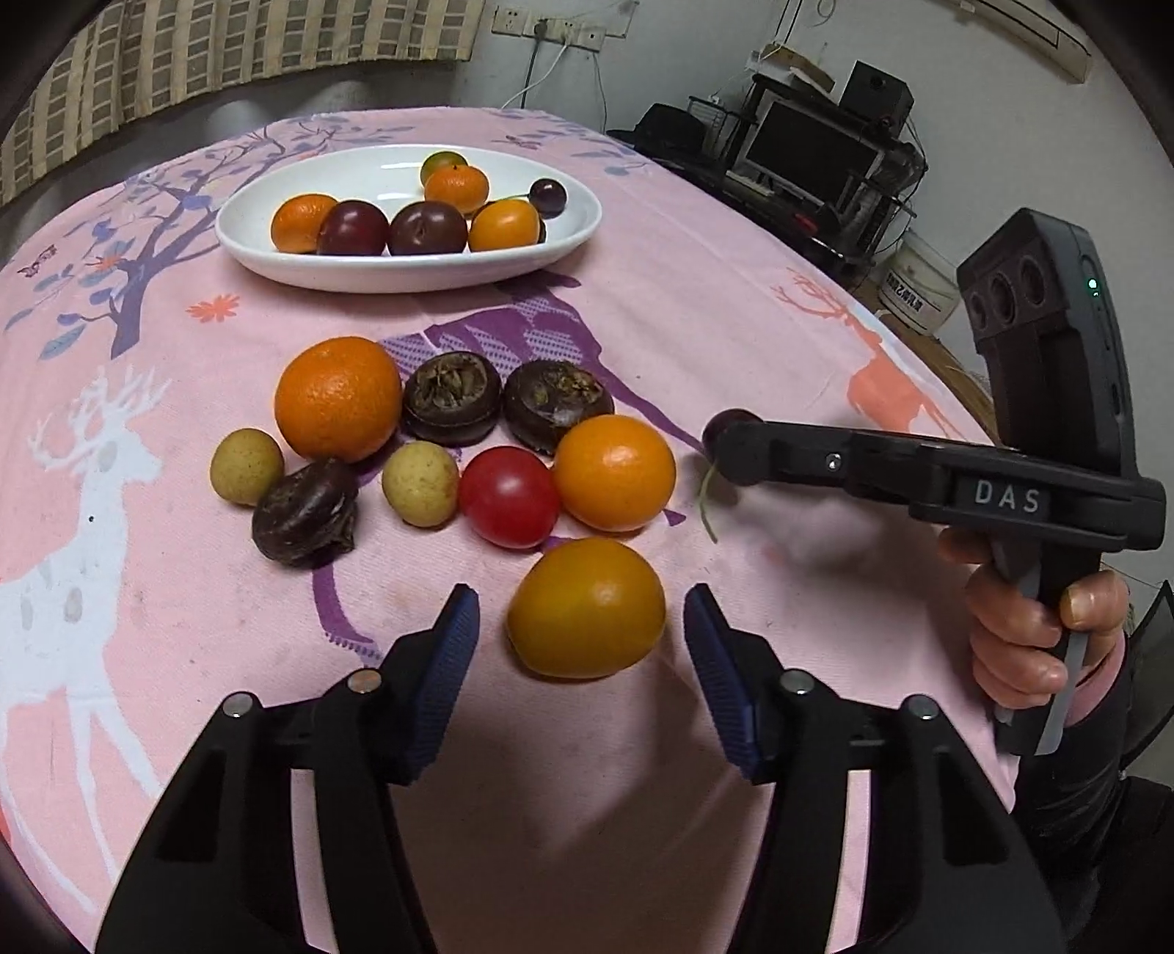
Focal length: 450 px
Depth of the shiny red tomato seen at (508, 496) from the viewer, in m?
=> 0.124 meters
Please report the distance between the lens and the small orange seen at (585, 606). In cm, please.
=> 10.1 centimeters
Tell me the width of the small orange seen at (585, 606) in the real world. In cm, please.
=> 4.1 centimeters
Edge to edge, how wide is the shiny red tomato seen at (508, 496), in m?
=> 0.032 meters
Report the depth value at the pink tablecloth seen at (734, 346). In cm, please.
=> 24.5 centimeters
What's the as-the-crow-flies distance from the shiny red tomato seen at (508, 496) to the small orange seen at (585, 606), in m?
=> 0.040 meters
